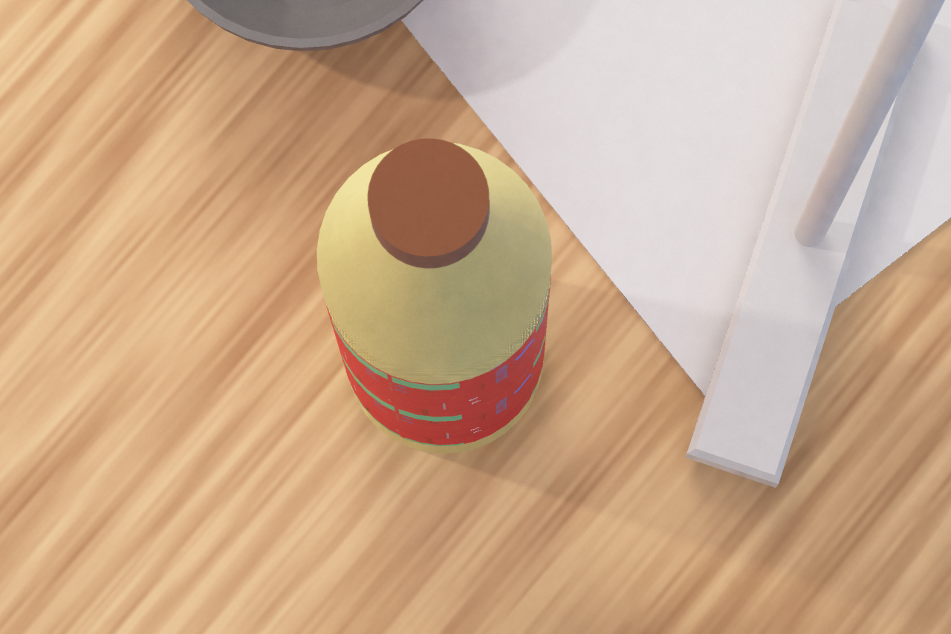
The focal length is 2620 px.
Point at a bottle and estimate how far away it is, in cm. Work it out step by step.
Position in the image: (437, 292)
Edges: (332, 325), (551, 265)
Apparent span = √((551 − 332)² + (325 − 265)²) = 227 px
Actual span ≈ 6.1 cm
Depth = focal length × actual span / apparent span = 2620 × 6.1 / 227 = 70.4 cm
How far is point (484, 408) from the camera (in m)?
0.768
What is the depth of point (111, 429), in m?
0.834
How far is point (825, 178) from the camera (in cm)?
75.8
